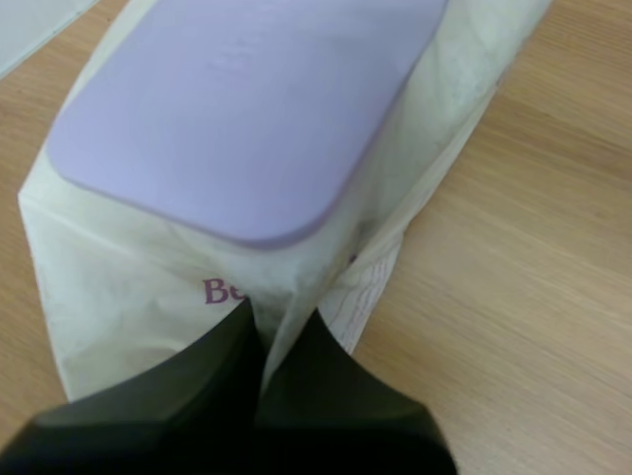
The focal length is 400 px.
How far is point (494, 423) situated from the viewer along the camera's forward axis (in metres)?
0.13

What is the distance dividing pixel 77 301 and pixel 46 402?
0.04m

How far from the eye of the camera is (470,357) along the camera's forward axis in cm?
14.1

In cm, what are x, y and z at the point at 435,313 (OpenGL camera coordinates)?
(4.5, -2.8, -14.7)

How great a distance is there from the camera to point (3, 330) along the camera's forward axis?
5.53 inches

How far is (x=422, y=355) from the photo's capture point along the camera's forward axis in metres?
0.14

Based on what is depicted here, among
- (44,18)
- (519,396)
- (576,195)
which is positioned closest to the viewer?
(519,396)

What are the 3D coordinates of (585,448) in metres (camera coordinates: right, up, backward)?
(0.090, -0.071, -0.129)

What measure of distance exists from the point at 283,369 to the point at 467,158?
135 millimetres

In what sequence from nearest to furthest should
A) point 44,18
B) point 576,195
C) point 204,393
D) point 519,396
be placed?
point 204,393 < point 519,396 < point 576,195 < point 44,18

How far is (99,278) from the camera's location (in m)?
0.15

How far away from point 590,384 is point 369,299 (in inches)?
3.29

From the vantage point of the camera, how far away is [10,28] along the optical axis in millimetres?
189

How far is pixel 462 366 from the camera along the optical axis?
13.9 cm

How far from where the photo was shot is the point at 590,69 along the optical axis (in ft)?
0.65

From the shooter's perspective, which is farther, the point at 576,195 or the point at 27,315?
the point at 576,195

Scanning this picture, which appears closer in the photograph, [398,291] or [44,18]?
[398,291]

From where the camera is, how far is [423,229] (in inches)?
6.36

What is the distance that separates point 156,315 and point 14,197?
78mm

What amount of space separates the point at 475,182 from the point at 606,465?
0.11 metres

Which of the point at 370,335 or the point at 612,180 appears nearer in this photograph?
the point at 370,335

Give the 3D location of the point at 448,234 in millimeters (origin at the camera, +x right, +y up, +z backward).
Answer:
(54, 1, -161)

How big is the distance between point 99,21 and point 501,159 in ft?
0.69
